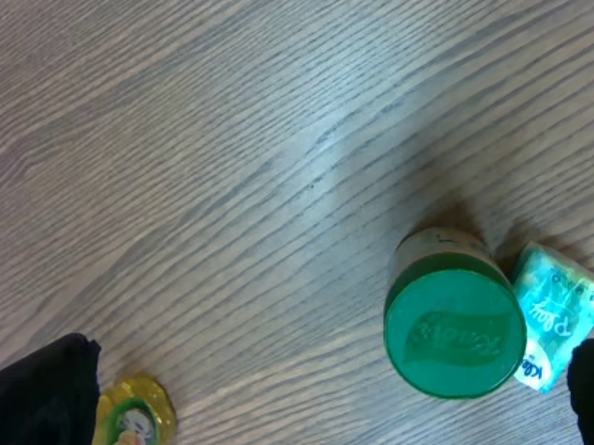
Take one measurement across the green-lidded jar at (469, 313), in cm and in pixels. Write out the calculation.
True size: about 6.0 cm
Endpoints: (385, 313), (520, 313)
Size in the image = 520 - 385 = 135 px
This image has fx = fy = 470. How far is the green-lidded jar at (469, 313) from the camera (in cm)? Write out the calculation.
Distance = focal length * true size / size in the image = 470 * 6.0 / 135 = 20.9 cm
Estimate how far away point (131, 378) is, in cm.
33.7
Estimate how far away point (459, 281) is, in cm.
21.1
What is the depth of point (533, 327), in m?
0.268
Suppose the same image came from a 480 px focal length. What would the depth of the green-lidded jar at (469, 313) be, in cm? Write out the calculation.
Distance = focal length * true size / size in the image = 480 * 6.0 / 135 = 21.3 cm
